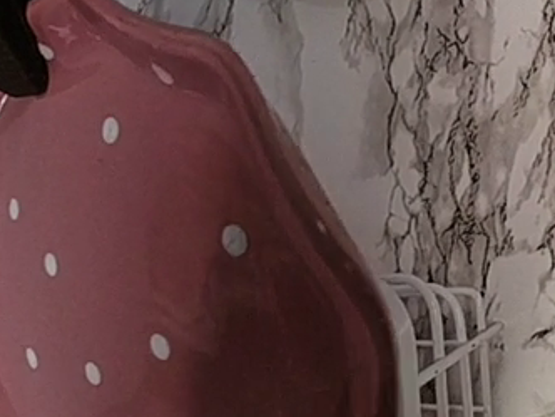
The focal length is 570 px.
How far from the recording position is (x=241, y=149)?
4.11 inches

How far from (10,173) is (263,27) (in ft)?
0.725

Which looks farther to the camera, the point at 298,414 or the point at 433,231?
the point at 433,231

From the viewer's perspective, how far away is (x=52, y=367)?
16.0 cm

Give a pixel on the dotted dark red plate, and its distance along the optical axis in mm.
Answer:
(122,314), 136 mm

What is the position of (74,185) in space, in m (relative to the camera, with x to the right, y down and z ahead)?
(-0.052, -0.005, 0.139)

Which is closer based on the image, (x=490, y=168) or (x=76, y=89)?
(x=76, y=89)

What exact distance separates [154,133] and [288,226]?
41 mm

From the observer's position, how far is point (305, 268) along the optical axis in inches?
3.83

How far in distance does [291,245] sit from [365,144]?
0.642ft

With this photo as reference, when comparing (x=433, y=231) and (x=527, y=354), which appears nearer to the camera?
(x=527, y=354)

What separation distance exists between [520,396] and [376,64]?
0.177 meters

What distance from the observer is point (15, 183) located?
0.516 feet

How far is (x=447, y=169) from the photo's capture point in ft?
0.832

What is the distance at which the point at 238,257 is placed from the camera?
0.361ft

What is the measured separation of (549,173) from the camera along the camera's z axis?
219mm

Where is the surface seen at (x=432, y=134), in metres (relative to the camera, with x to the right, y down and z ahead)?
(0.073, -0.035, 0.259)

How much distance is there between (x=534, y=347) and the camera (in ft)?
0.730
